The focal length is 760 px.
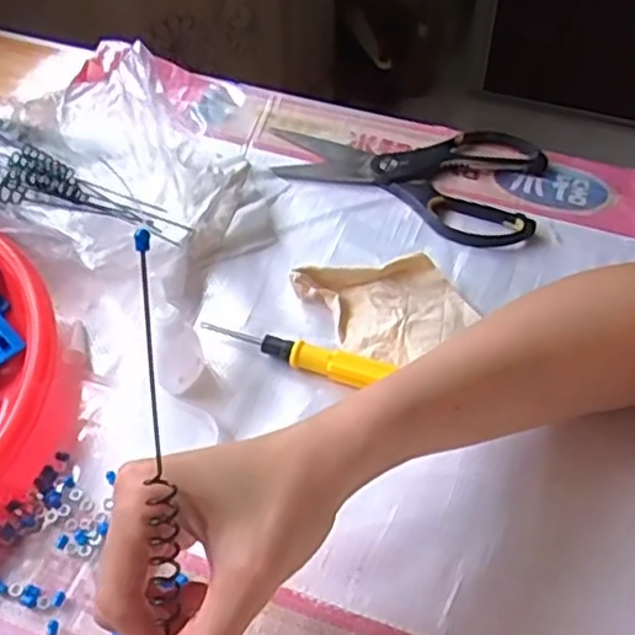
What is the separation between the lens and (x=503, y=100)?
6.588ft

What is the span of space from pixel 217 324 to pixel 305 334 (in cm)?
6.2

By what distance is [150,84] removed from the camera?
55.5 cm

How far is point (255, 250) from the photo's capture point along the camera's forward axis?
1.829ft

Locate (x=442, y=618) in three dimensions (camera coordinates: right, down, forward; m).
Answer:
(0.063, 0.153, 0.383)

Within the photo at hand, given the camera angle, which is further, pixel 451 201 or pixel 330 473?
pixel 451 201

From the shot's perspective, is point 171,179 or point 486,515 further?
point 171,179

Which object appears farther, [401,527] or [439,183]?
[439,183]

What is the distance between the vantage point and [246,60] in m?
1.591

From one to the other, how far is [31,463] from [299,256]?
231 millimetres

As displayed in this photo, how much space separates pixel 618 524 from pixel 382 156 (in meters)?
0.331

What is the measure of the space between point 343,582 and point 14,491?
0.190 metres

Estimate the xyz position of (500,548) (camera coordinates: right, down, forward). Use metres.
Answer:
(0.099, 0.125, 0.408)

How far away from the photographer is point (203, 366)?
1.576 feet

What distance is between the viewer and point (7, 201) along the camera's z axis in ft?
1.768

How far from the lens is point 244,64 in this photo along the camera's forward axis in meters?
1.591

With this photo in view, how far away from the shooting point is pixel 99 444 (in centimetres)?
44.7

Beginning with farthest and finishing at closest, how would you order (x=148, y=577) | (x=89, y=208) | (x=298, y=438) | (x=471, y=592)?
(x=89, y=208) → (x=471, y=592) → (x=298, y=438) → (x=148, y=577)

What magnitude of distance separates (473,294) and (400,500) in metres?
0.165

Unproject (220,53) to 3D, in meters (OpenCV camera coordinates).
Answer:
(-0.185, -0.504, 1.482)

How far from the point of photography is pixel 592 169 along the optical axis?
24.13 inches

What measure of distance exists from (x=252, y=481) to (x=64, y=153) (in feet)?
1.260

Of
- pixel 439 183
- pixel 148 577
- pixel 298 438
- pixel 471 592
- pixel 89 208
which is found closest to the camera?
pixel 148 577
